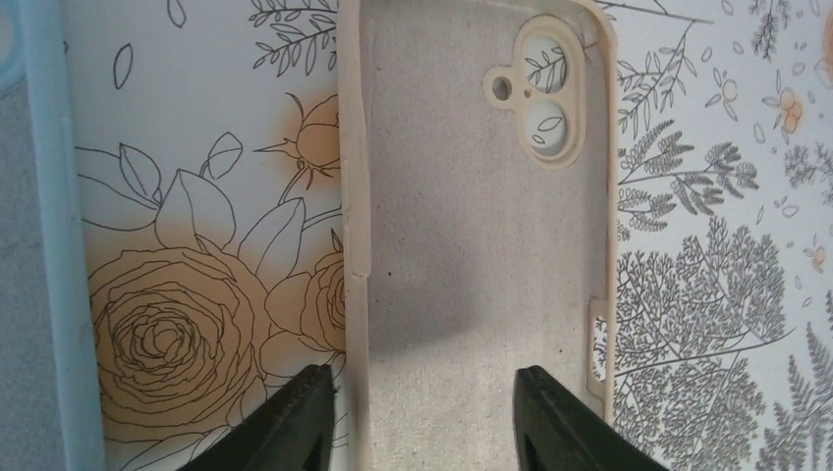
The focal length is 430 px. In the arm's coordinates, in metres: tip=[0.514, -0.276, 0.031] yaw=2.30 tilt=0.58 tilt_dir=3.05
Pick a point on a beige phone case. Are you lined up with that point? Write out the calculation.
Beige phone case: pixel (472, 246)
Where the gripper would land: (400, 365)
Error right in the picture ≈ 0.021 m
Error up in the picture ≈ 0.030 m
Picture right, in the arm's axes = (cos(yaw), sin(yaw)) = (cos(2.30), sin(2.30)) = (-0.666, 0.746)
Picture up, in the arm's axes = (-sin(yaw), cos(yaw)) = (-0.746, -0.666)
Move = error right × picture right + error up × picture up = 0.021 × (-0.666, 0.746) + 0.030 × (-0.746, -0.666) = (-0.036, -0.004) m
Goal = tip + move = (0.514, -0.276) + (-0.036, -0.004) = (0.478, -0.280) m
Length of the move = √((-0.036)² + (-0.004)²) = 0.036 m
Lined up (within 0.02 m)? 0.036 ≥ 0.02, so no
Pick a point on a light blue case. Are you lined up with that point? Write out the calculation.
Light blue case: pixel (53, 246)
Where the gripper would land: (400, 365)
Error right in the picture ≈ -0.069 m
Error up in the picture ≈ 0.035 m
Picture right, in the arm's axes = (cos(yaw), sin(yaw)) = (cos(2.30), sin(2.30)) = (-0.666, 0.746)
Picture up, in the arm's axes = (-sin(yaw), cos(yaw)) = (-0.746, -0.666)
Move = error right × picture right + error up × picture up = -0.069 × (-0.666, 0.746) + 0.035 × (-0.746, -0.666) = (0.020, -0.075) m
Goal = tip + move = (0.514, -0.276) + (0.020, -0.075) = (0.534, -0.351) m
Length of the move = √(0.020² + (-0.075)²) = 0.078 m
Lined up (within 0.02 m)? 0.078 ≥ 0.02, so no
